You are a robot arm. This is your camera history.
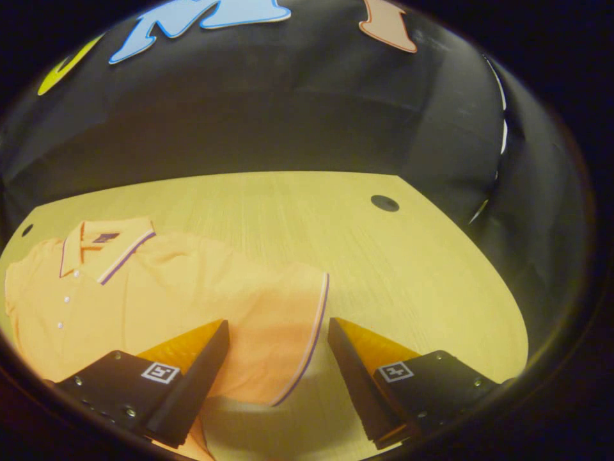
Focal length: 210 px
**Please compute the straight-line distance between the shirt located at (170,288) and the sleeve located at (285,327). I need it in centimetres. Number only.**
11.3

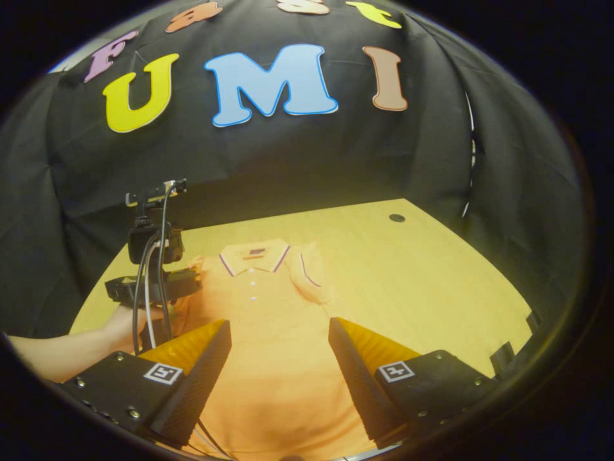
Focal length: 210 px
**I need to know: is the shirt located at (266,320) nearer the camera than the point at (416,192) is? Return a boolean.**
True

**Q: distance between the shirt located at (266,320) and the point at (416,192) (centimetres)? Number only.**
72.2

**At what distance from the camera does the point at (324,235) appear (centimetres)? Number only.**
56.0

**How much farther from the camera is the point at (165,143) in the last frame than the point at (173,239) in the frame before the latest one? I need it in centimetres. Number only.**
23.9

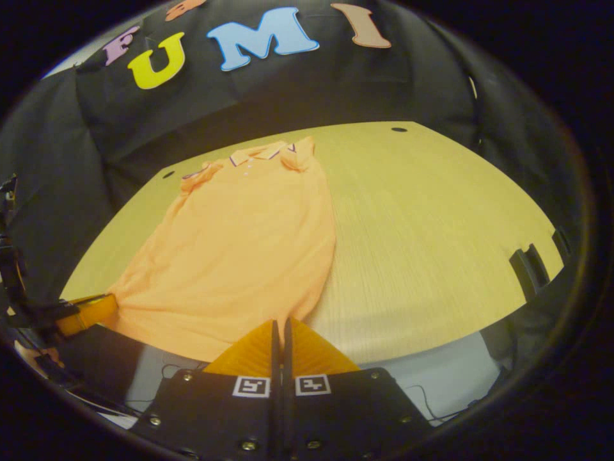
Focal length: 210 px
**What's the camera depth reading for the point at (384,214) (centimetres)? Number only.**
26.7

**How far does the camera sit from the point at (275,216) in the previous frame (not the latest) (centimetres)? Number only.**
67.0

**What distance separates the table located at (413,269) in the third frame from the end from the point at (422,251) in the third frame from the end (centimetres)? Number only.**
4.6

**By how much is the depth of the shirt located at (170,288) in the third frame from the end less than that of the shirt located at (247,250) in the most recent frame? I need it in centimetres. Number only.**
9.9

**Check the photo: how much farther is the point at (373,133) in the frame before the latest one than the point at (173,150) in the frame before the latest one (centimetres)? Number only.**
9.9

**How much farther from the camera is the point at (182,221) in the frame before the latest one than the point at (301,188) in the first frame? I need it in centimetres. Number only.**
26.3

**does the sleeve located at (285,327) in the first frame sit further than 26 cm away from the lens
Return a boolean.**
False

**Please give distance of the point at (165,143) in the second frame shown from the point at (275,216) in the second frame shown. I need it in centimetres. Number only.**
44.8

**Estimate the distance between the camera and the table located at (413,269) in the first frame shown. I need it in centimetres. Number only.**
21.7

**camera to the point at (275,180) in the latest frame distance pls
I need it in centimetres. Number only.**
38.2

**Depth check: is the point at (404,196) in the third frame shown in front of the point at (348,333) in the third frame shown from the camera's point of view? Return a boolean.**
False

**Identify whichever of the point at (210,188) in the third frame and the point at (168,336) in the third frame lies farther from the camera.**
point at (210,188) in the third frame

